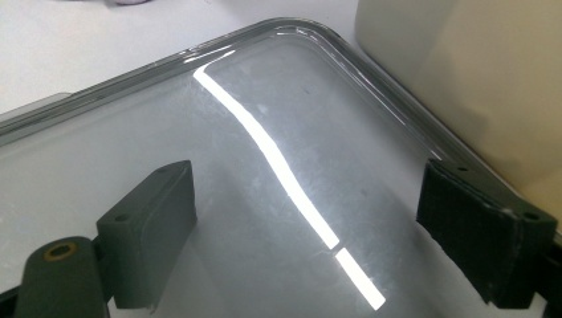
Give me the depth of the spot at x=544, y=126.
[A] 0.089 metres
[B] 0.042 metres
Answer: [A]
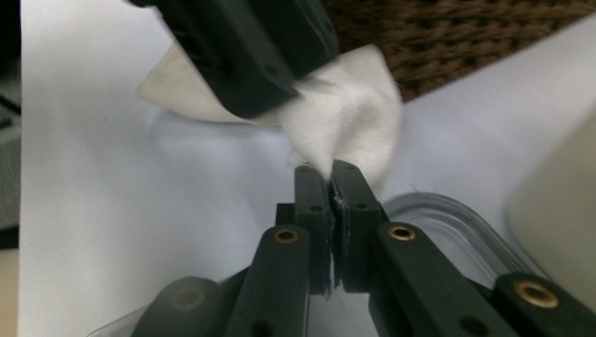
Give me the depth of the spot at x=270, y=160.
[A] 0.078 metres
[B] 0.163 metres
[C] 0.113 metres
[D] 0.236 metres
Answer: [B]
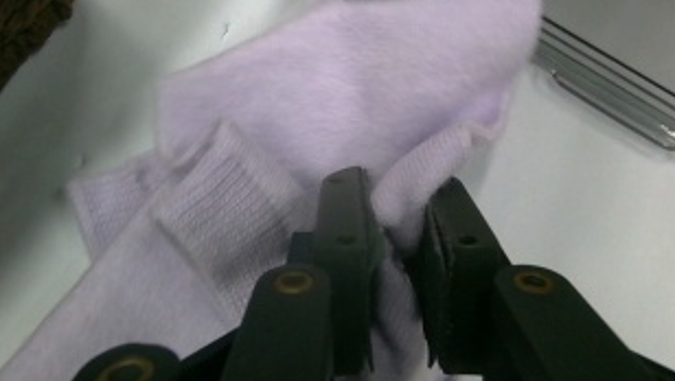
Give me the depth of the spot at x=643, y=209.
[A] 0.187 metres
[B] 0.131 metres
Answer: [B]
